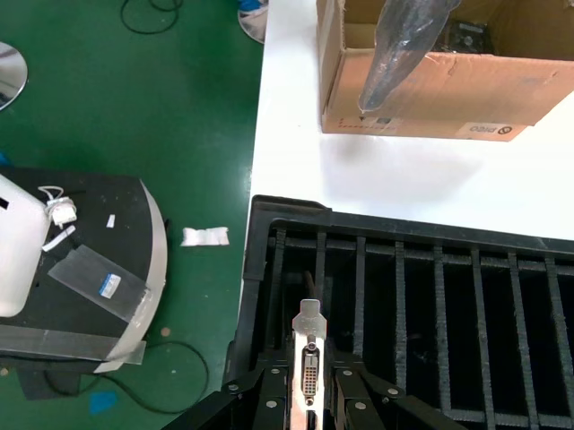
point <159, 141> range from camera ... 130.6 cm.
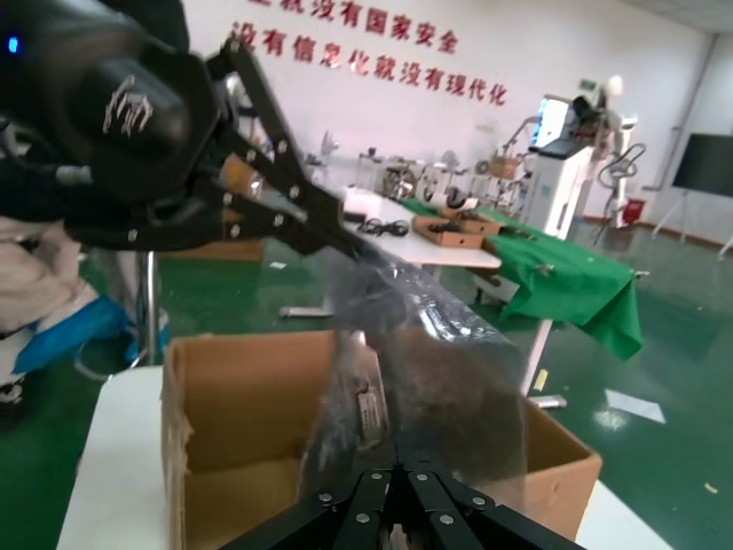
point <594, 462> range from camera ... 34.4 cm.
